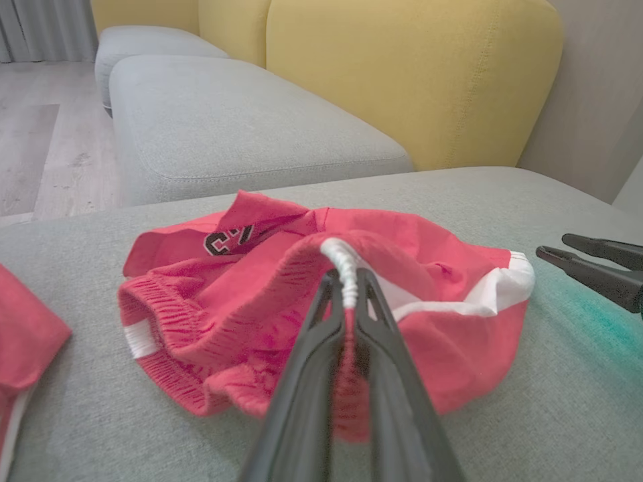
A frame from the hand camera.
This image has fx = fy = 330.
Answer this for the image: the spot at column 349, row 172 closer to the camera than the spot at column 259, row 61? Return a boolean.

True

Tell me the distance between the spot at column 197, row 70 and the spot at column 408, row 55. Report lengths in inches. A rough figure will do. Write numbers in words.

Twenty-six inches

From where the camera stands, is the spot at column 533, row 40 or the spot at column 197, row 70 closer?

The spot at column 533, row 40

